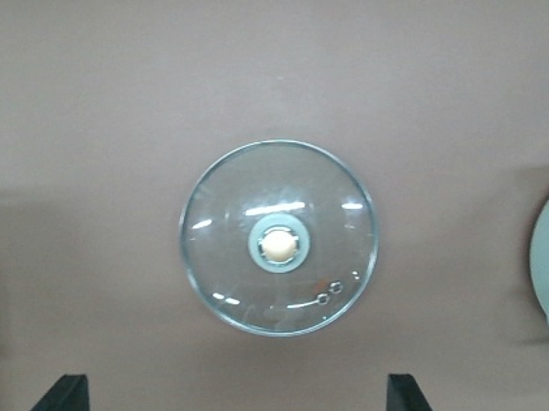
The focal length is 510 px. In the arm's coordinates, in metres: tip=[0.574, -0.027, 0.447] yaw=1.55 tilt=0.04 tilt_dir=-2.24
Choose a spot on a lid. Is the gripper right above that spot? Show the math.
Lid: at (277, 222)
Going straight down, the gripper lands at: (274, 223)
Error right in the picture ≈ 0.002 m
Error up in the picture ≈ 0.001 m
Picture right, in the arm's axes = (cos(yaw), sin(yaw)) = (cos(1.55), sin(1.55)) = (0.021, 1.000)
Picture up, in the arm's axes = (-sin(yaw), cos(yaw)) = (-1.000, 0.021)
Move = error right · picture right + error up · picture up = 0.002 · (0.021, 1.000) + 0.001 · (-1.000, 0.021) = (-0.001, 0.002) m
New position = tip + move = (0.574, -0.027) + (-0.001, 0.002) = (0.573, -0.025) m
Distance to move = √((-0.001)² + 0.002²) = 0.002 m
Lined up (within 0.02 m)? 0.002 < 0.02, so yes
